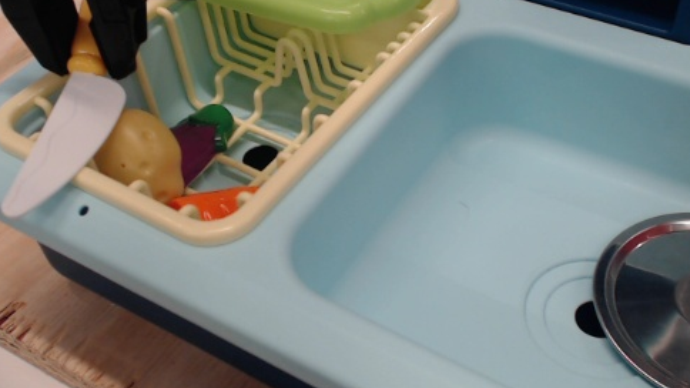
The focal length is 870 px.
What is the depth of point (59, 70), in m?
0.370
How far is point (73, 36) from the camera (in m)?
0.382
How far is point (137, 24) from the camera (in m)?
0.373
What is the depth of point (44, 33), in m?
0.355
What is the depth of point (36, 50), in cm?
36.0
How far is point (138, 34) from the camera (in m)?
0.377
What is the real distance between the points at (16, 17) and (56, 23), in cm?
2.1
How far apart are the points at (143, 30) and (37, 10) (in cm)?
4.5
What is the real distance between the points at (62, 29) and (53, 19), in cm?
0.9
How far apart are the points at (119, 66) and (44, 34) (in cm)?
3.1
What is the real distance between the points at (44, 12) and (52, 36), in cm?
1.2
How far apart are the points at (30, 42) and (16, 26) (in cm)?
0.9
